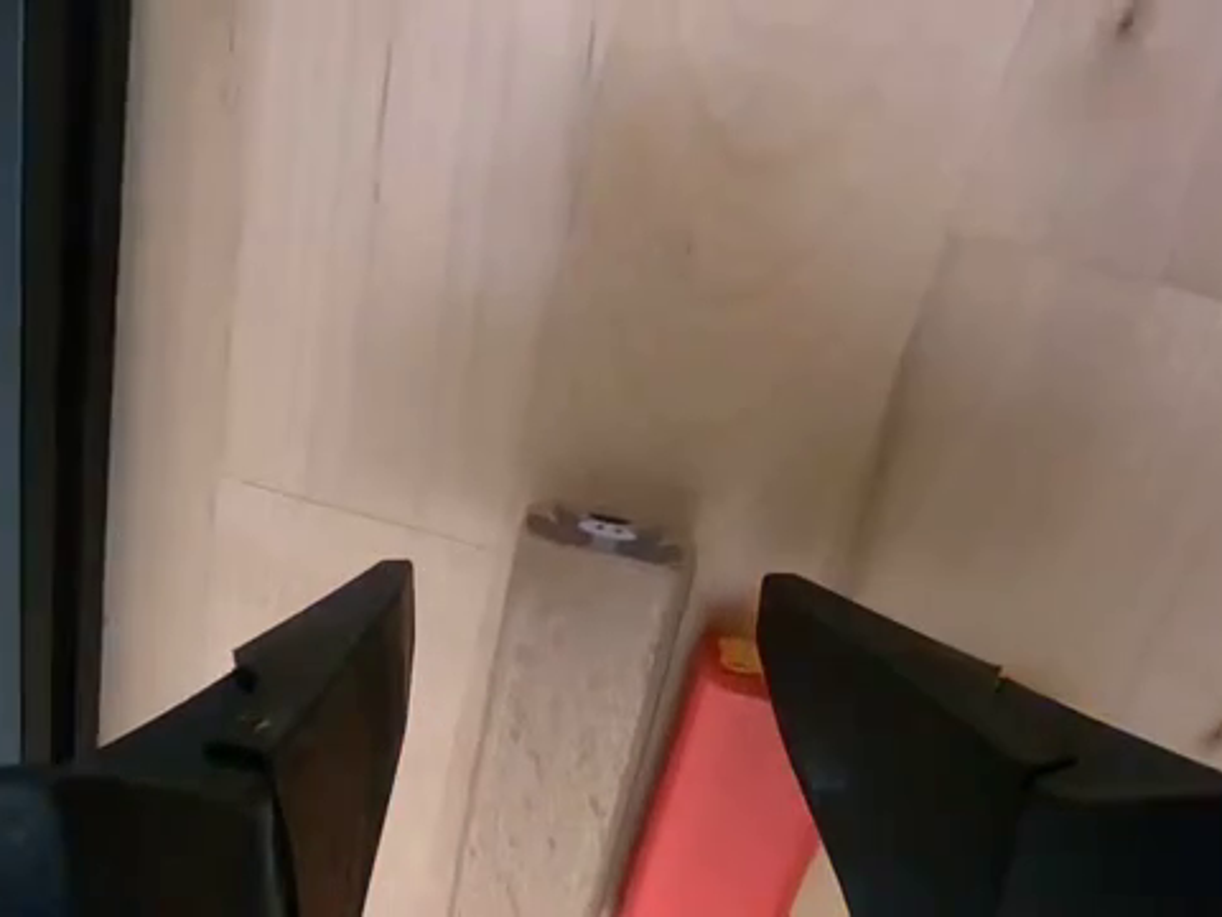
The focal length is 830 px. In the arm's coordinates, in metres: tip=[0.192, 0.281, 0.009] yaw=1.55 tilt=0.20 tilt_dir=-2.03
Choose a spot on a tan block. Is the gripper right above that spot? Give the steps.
Tan block: pixel (574, 701)
Spot straight below the gripper: (615, 588)
Offset right in the picture ≈ -0.007 m
Offset up in the picture ≈ -0.019 m
Picture right, in the arm's axes = (cos(yaw), sin(yaw)) = (cos(1.55), sin(1.55)) = (0.021, 1.000)
Picture up, in the arm's axes = (-sin(yaw), cos(yaw)) = (-1.000, 0.021)
Move = offset right × picture right + offset up × picture up = -0.007 × (0.021, 1.000) + (-0.019) × (-1.000, 0.021) = (0.019, -0.007) m
Goal = tip + move = (0.192, 0.281) + (0.019, -0.007) = (0.211, 0.274) m
Length of the move = √(0.019² + (-0.007)²) = 0.02025 m
Lined up (within 0.02 m)? 0.02025 ≥ 0.02, so no
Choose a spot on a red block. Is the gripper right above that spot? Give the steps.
Red block: pixel (716, 790)
Spot straight below the gripper: (615, 588)
Offset right in the picture ≈ 0.015 m
Offset up in the picture ≈ -0.032 m
Picture right, in the arm's axes = (cos(yaw), sin(yaw)) = (cos(1.55), sin(1.55)) = (0.021, 1.000)
Picture up, in the arm's axes = (-sin(yaw), cos(yaw)) = (-1.000, 0.021)
Move = offset right × picture right + offset up × picture up = 0.015 × (0.021, 1.000) + (-0.032) × (-1.000, 0.021) = (0.032, 0.014) m
Goal = tip + move = (0.192, 0.281) + (0.032, 0.014) = (0.224, 0.295) m
Length of the move = √(0.032² + 0.014²) = 0.035 m
Lined up (within 0.02 m)? 0.035 ≥ 0.02, so no
